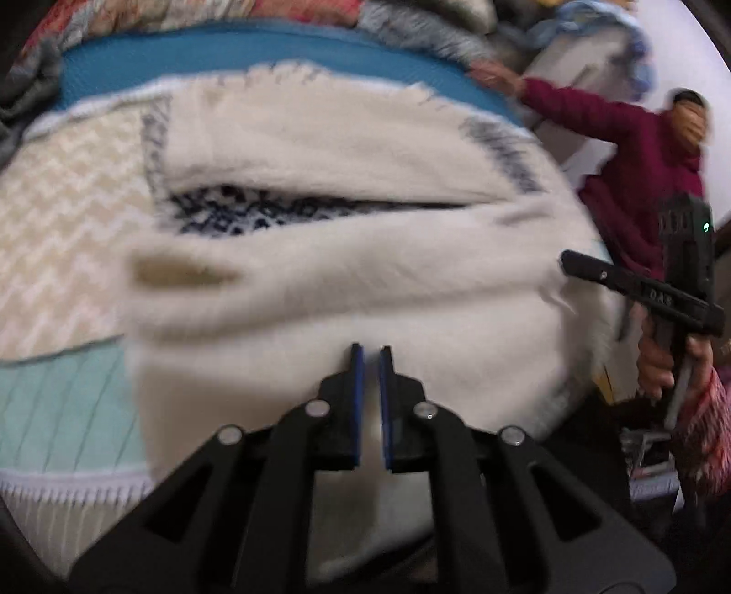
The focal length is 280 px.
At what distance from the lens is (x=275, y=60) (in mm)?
296

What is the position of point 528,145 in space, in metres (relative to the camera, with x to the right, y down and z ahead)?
(0.389, -0.350, 0.531)

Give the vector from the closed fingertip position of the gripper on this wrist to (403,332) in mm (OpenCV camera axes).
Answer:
(20, -11, 24)

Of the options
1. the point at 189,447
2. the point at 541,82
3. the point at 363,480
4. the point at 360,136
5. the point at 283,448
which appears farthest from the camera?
the point at 541,82

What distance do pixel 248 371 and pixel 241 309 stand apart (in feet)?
0.099

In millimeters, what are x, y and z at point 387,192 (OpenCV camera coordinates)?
(14, -71, 194)

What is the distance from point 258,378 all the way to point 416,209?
15.7 centimetres

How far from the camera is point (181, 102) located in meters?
0.142

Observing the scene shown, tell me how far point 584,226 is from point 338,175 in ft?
1.024

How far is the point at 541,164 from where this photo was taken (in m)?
0.505

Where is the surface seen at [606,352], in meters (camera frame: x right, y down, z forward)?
(0.192, 0.050, 0.161)

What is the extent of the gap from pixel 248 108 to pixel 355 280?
17.4 cm

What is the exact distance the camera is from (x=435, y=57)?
1.806 feet

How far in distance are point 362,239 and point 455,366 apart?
8.9 centimetres

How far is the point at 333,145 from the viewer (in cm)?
19.6

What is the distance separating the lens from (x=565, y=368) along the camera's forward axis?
16.4cm

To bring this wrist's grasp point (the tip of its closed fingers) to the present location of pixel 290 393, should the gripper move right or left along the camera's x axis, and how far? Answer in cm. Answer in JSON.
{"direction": "left", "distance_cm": 3.6}

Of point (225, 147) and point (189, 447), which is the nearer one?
point (189, 447)

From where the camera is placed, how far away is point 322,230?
15.8 cm

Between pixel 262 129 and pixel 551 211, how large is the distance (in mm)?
308

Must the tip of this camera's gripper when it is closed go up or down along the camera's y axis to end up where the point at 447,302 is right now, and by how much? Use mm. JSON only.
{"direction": "up", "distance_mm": 27}

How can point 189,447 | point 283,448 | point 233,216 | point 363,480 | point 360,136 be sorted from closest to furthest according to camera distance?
1. point 283,448
2. point 189,447
3. point 363,480
4. point 233,216
5. point 360,136

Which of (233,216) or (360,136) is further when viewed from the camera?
(360,136)

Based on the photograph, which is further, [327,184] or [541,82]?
[541,82]

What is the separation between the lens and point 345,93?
229 millimetres

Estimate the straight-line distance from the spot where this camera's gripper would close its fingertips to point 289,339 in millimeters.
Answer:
40

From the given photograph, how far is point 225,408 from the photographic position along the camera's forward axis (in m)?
0.110
